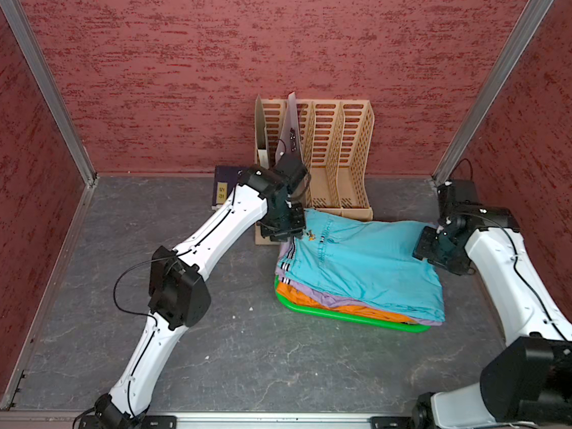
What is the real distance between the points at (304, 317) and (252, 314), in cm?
13.1
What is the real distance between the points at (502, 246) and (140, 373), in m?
0.607
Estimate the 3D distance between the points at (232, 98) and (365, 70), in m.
0.366
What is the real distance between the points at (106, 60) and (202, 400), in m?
0.867
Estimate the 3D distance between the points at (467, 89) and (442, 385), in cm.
78.0
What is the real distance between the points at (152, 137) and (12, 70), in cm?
39.5
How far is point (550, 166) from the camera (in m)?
0.819
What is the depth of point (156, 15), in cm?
86.2
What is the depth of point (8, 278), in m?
0.864
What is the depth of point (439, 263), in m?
0.734
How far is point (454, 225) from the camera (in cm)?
60.0
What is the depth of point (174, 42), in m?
0.915
